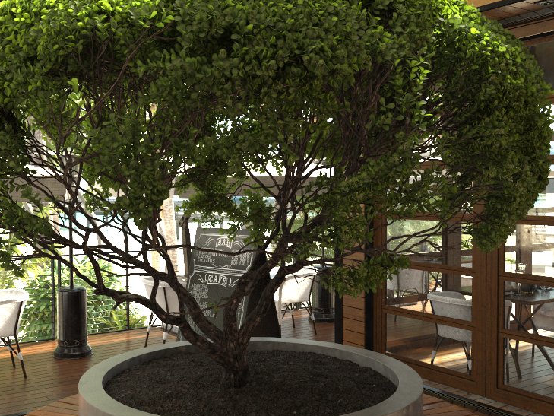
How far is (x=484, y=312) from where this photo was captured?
219 inches

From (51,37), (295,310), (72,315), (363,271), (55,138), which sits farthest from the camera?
(295,310)

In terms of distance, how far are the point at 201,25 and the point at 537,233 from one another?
4.05m

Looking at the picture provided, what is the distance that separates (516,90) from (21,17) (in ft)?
5.53

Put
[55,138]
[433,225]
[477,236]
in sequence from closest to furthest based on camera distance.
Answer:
[477,236] < [55,138] < [433,225]

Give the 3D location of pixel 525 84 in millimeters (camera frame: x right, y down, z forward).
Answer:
(809, -404, 2262)

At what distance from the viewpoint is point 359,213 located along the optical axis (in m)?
2.08

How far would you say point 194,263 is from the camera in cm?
608

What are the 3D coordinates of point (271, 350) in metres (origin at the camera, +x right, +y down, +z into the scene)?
(-0.03, 0.82, 3.89)

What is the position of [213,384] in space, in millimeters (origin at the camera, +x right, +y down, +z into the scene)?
(-290, 810, 3075)

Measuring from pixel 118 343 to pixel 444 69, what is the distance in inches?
240

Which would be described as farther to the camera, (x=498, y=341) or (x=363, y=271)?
(x=498, y=341)

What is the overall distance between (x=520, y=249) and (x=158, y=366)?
124 inches

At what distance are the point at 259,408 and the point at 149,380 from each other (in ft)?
2.21

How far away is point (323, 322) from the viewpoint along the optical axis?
8770 mm

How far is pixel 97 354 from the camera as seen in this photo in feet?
23.0

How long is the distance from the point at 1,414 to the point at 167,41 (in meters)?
4.19

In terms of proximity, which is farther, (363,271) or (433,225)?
(433,225)

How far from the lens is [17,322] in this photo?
6058 millimetres

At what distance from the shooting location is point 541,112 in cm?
243

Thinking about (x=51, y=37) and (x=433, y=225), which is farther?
(x=433, y=225)

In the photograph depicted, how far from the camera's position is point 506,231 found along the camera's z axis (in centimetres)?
241

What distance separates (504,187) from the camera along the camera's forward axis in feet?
7.62
